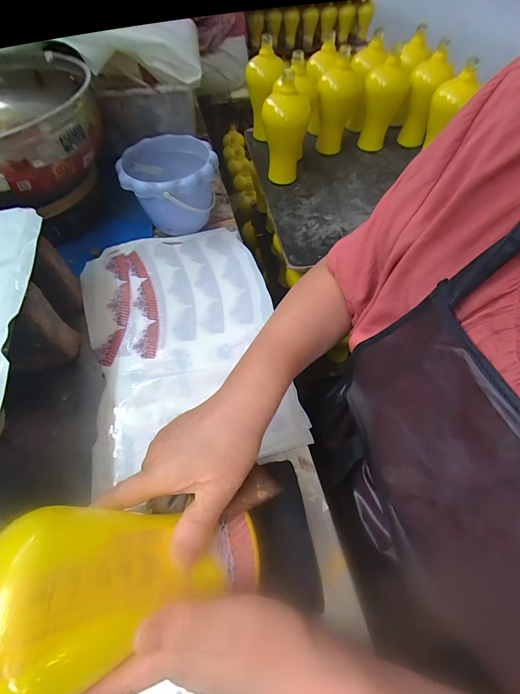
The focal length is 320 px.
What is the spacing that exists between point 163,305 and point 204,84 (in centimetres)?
220.5

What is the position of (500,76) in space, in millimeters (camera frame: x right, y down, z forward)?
(146, -164, 191)

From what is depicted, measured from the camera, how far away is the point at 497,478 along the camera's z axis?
0.605 feet

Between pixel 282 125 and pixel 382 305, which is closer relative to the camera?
pixel 382 305

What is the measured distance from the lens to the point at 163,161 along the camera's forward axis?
0.576m

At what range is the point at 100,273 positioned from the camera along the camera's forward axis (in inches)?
20.32

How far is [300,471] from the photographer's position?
1.206ft

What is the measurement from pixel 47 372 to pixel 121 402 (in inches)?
4.91

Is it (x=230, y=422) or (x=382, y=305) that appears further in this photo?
(x=382, y=305)

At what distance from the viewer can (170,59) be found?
0.566m

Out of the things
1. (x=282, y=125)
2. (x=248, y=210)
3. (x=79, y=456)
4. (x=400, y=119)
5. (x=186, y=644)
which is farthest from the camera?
(x=248, y=210)

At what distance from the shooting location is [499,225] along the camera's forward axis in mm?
191

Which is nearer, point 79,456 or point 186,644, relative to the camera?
point 186,644

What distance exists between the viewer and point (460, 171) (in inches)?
7.89

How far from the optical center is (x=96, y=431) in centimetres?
39.1

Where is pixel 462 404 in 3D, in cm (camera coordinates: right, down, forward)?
(12.8, 3.7, 20.1)

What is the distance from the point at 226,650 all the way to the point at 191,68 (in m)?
0.789

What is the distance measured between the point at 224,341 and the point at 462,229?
1.032 ft

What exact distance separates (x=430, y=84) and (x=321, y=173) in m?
0.313

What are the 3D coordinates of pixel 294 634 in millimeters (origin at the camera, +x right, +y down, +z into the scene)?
(21, 171, 188)

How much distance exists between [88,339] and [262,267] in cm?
66.8

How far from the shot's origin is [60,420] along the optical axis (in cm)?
40.2

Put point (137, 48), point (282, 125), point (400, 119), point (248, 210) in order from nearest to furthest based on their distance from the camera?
point (137, 48)
point (282, 125)
point (400, 119)
point (248, 210)
